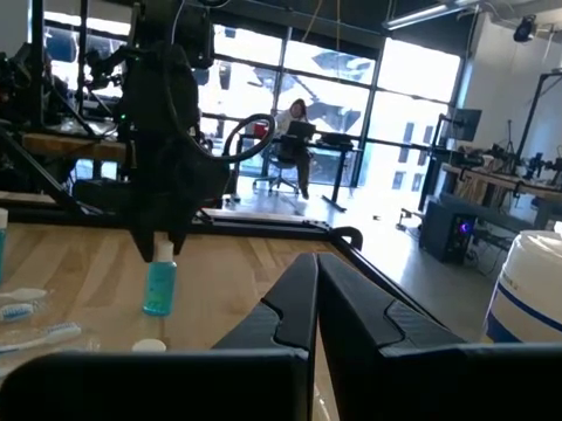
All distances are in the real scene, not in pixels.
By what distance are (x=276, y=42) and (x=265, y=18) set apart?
29.2 cm

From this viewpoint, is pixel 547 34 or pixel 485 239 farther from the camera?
pixel 547 34

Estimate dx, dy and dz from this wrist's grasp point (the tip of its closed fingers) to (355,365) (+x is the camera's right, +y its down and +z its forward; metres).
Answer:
(0.002, 0.012, -0.037)

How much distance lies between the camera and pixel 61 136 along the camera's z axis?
158.8cm

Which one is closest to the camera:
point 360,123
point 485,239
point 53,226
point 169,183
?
point 169,183

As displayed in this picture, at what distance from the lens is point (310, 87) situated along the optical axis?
4.625m

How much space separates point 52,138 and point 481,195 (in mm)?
3495

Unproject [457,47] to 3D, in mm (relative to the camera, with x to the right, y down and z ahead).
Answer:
(2246, -2080, 4754)

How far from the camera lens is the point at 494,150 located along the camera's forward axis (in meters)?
3.493

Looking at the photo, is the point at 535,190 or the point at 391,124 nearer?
the point at 535,190

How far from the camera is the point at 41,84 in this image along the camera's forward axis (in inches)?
68.20

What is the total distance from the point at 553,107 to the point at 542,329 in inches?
180.51

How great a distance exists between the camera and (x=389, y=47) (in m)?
4.632

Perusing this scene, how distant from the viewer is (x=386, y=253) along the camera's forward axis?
323.6 centimetres

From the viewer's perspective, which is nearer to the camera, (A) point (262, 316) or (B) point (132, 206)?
(A) point (262, 316)

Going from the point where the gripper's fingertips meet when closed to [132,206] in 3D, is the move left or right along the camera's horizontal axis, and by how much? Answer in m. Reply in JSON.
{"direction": "left", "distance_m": 0.166}

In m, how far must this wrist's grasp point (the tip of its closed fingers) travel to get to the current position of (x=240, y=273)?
0.518

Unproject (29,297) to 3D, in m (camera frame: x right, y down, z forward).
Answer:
(-0.289, 0.101, 0.440)

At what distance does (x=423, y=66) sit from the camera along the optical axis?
187.34 inches

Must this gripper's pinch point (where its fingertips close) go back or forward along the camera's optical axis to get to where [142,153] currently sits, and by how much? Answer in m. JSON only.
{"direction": "forward", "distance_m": 0.259}

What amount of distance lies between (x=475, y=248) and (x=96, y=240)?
345.2cm

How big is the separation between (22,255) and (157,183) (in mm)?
313

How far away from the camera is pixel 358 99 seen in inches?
187.48

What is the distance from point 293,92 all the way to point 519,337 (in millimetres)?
4655

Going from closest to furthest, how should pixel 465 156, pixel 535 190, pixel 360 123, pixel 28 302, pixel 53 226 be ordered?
pixel 28 302, pixel 53 226, pixel 535 190, pixel 465 156, pixel 360 123

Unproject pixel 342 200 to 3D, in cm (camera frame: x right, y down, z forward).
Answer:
(75.5, -12.3, 466.5)

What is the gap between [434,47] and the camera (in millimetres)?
4713
